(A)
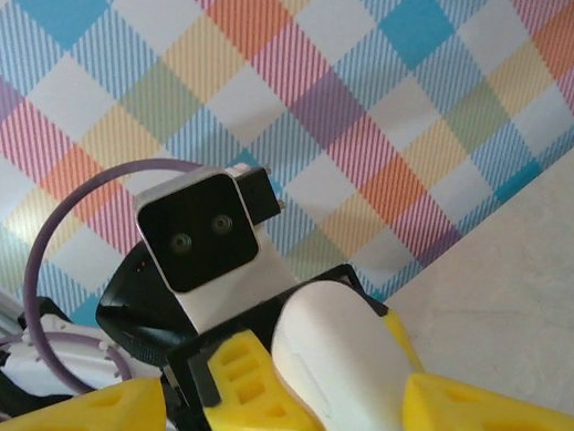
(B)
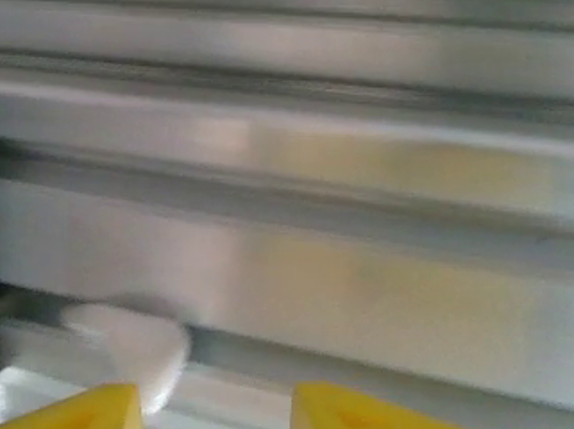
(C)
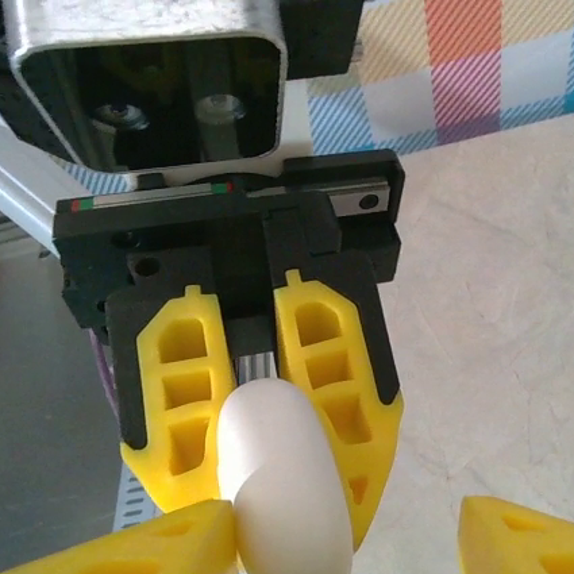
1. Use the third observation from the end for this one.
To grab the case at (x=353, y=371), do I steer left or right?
right
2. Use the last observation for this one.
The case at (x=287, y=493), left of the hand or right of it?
left
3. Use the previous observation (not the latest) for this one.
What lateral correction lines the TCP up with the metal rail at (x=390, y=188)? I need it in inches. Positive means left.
-1.0
